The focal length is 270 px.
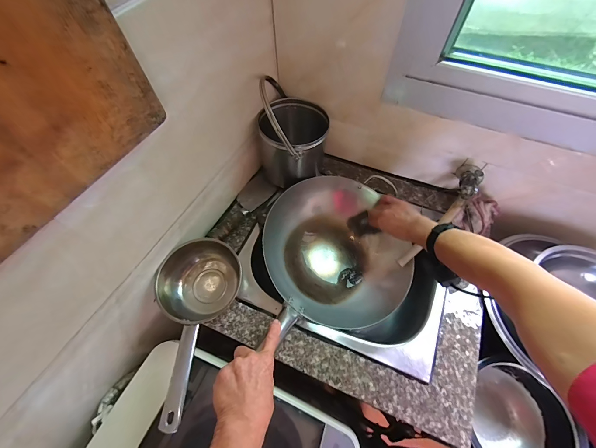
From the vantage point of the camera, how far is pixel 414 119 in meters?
0.553

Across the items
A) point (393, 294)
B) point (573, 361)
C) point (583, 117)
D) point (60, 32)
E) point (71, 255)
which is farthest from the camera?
point (393, 294)

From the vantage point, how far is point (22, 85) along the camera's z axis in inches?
8.73

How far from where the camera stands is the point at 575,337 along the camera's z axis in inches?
8.54

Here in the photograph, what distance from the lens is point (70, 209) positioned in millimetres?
321

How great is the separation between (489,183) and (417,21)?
37.5 centimetres

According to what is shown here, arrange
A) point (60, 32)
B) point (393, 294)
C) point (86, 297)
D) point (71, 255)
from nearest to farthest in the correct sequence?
point (60, 32) < point (71, 255) < point (86, 297) < point (393, 294)

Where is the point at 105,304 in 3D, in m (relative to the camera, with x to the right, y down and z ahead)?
(-0.307, 0.129, 0.435)

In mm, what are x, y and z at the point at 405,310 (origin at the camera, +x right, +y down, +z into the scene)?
(239, 193, 606)

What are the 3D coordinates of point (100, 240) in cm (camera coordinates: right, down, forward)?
(-27.1, 2.3, 37.4)

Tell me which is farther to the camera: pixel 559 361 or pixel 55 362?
pixel 55 362

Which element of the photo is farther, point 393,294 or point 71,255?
point 393,294

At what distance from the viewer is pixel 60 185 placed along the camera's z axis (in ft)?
0.913

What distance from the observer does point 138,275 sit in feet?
1.539

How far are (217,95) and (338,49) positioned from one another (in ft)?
0.759

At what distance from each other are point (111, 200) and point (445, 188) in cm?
68.9

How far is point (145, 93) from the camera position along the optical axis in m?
0.316

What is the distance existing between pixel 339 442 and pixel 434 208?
1.705ft

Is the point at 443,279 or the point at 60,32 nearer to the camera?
the point at 60,32

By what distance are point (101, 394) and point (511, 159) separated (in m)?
0.914

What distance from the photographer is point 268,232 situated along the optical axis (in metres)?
0.564

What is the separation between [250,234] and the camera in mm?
616

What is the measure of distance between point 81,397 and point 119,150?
0.456 metres
